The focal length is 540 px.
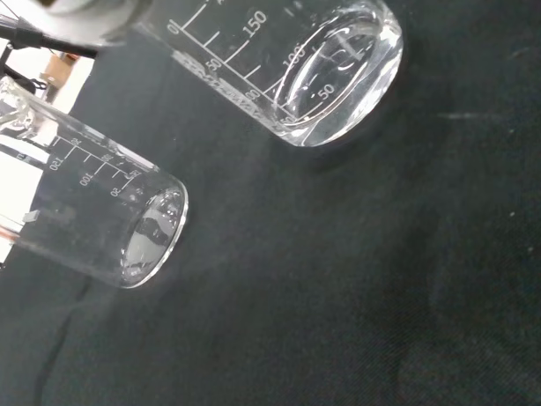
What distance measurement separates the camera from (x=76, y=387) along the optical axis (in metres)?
0.264

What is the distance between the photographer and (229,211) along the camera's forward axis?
0.237 metres

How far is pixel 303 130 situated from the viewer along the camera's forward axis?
0.661ft

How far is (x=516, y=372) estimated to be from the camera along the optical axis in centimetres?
11.5

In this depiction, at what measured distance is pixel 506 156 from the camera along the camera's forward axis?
0.143 meters

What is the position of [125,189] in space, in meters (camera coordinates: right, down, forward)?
(-0.068, -0.006, 0.255)

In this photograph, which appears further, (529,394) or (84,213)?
(84,213)

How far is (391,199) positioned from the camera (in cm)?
16.7

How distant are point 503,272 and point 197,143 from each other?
7.98 inches

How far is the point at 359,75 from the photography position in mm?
188

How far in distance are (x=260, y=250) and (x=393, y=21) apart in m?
0.097

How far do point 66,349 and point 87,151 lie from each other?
4.67 inches

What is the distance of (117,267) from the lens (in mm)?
261

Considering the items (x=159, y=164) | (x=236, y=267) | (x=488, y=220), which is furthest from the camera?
(x=159, y=164)

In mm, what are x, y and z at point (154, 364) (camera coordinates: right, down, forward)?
(-47, 66, 222)

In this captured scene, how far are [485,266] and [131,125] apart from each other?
32.7cm

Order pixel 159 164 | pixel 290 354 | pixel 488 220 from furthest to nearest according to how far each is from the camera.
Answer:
pixel 159 164, pixel 290 354, pixel 488 220

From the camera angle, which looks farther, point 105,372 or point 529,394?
point 105,372

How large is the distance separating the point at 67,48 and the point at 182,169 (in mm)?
449

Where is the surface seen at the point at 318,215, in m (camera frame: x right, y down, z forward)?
(0.017, 0.004, 0.190)

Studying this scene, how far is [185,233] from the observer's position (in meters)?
0.258

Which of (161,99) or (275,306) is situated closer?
(275,306)

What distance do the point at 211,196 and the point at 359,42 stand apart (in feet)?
0.348
